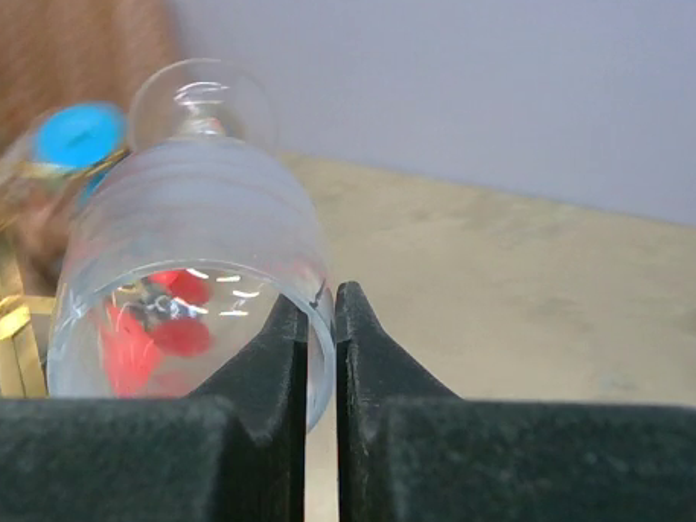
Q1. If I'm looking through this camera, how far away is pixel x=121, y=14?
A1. It's roughly 72.2 centimetres from the lens.

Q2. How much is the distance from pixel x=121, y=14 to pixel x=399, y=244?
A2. Roughly 46.3 centimetres in a straight line.

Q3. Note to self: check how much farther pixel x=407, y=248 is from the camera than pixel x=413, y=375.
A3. Around 71.4 centimetres, I think.

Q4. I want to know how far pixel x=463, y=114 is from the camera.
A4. About 76.5 centimetres.

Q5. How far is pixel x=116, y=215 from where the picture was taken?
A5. It's roughly 13.8 centimetres from the lens.

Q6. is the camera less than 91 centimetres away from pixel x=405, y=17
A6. Yep.

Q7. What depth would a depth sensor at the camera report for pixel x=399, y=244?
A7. Around 80.9 centimetres.

